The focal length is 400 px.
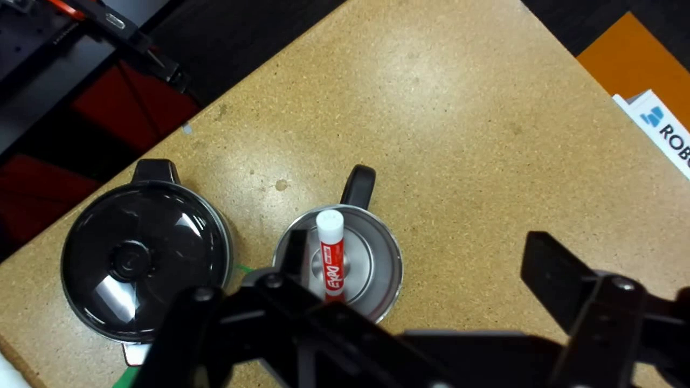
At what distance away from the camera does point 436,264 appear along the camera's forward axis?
1.246 ft

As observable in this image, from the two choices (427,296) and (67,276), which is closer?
(67,276)

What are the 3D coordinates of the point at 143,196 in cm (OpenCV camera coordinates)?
(-15.3, 0.1, 29.8)

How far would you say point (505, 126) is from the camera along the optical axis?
40.7 cm

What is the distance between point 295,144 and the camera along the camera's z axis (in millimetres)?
388

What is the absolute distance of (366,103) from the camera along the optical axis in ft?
1.309

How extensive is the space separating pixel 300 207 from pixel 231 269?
3.66 inches

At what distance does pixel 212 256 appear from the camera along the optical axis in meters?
0.299

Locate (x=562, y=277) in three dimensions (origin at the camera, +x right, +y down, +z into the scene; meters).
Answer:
(0.072, 0.027, 0.132)

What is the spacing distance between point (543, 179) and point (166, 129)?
2.175ft

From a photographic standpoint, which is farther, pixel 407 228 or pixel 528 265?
pixel 407 228

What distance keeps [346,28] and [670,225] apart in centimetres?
38.8

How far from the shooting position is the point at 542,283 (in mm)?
146

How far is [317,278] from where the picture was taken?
322mm

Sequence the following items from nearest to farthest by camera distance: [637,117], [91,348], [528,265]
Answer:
1. [528,265]
2. [91,348]
3. [637,117]

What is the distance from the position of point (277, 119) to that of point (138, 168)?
0.440ft

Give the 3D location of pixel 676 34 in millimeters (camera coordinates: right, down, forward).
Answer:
(1125, -550, 1348)

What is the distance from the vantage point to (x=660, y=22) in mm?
1351

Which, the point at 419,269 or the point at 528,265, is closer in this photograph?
the point at 528,265

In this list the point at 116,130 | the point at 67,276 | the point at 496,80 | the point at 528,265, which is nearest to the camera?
the point at 528,265

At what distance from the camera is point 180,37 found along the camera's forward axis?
1.179m

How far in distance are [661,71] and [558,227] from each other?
1.238m

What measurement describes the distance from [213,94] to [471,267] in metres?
1.007
